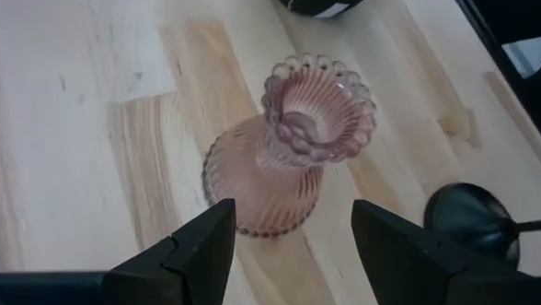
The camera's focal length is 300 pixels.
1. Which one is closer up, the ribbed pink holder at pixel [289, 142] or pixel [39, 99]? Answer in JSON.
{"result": "ribbed pink holder at pixel [289, 142]"}
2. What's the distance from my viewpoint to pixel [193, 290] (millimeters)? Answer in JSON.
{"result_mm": 63}
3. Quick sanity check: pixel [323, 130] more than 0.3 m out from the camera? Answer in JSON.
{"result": false}
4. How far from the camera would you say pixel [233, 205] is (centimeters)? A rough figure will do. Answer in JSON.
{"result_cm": 10}
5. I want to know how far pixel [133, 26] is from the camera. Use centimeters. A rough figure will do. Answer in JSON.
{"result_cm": 19}
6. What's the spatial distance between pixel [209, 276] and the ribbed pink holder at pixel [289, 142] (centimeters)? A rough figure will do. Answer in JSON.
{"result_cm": 5}
